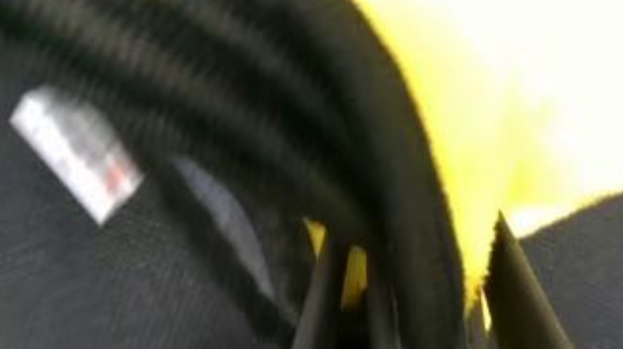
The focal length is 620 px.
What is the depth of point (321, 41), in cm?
8.9
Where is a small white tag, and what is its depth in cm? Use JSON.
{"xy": [68, 133], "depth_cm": 12.0}
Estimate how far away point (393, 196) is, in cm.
8.8
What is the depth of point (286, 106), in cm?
10.0
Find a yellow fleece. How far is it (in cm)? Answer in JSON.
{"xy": [614, 73], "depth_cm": 12.6}
